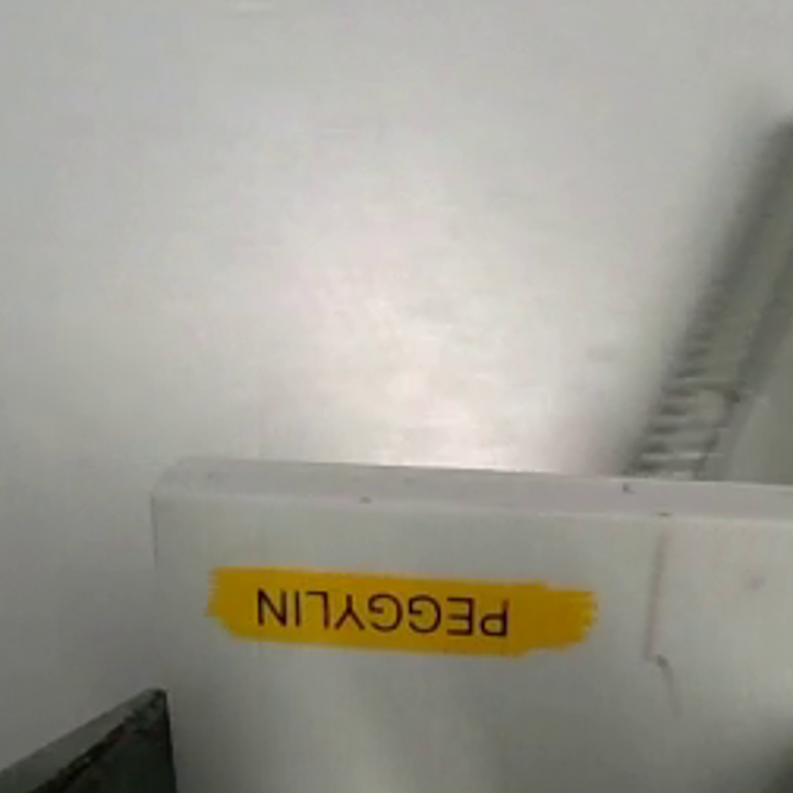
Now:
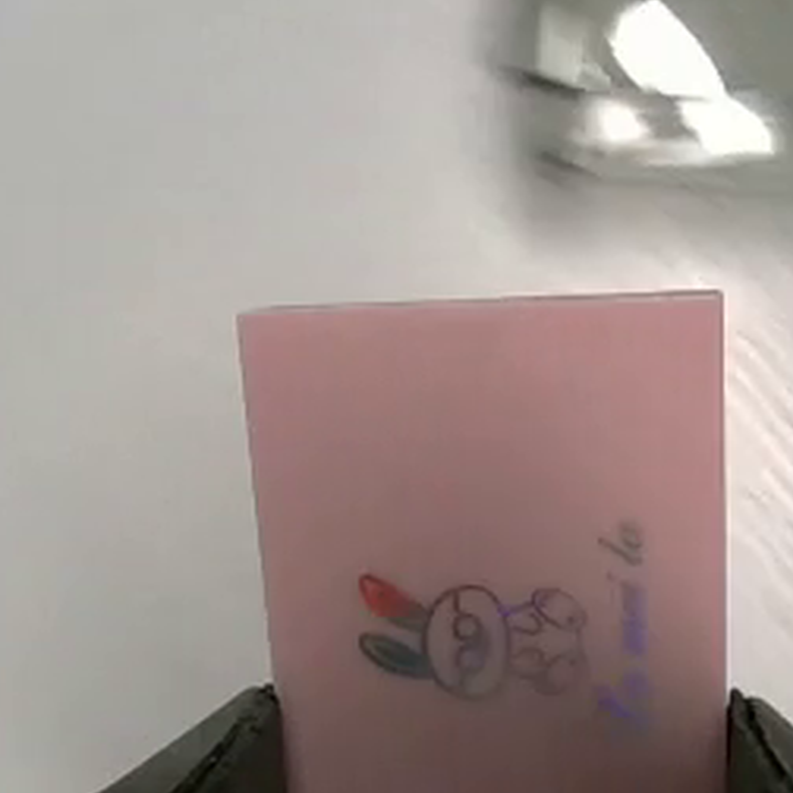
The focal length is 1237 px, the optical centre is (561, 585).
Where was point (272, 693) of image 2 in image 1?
on the gripper
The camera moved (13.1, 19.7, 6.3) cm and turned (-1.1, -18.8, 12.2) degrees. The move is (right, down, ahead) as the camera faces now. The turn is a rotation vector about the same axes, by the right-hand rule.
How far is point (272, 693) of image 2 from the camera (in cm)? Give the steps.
Match in image 1: it moves with the camera, so can't triangulate
Depth by eye ≈ 14.5 cm
